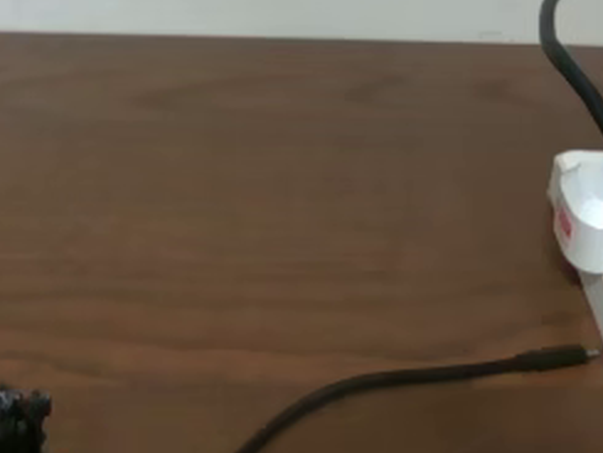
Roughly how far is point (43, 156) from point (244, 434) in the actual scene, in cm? About 23.7 cm.
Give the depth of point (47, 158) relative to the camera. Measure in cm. Point (47, 158) sits about 47.3 cm away.
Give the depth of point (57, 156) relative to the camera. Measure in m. Point (57, 156) sits about 0.473 m away.
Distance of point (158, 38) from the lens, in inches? Approximately 24.0 in.
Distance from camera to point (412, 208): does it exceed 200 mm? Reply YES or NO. YES
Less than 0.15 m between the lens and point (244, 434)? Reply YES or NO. NO
